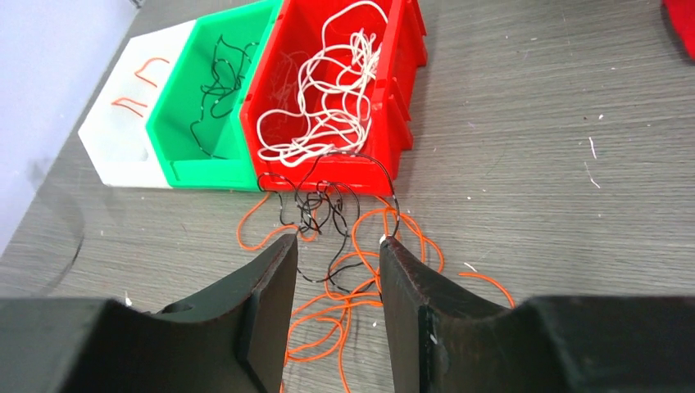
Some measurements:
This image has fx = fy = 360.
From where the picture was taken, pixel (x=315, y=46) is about 349 millimetres away.
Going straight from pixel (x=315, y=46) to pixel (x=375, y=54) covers 72 millimetres.
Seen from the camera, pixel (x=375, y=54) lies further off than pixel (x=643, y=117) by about 82 millimetres.
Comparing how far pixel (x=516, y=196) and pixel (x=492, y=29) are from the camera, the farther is pixel (x=492, y=29).
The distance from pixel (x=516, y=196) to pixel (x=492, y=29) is 162 millimetres.
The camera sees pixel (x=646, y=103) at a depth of 232 millimetres.
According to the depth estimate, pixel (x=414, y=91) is 317 millimetres from the camera.
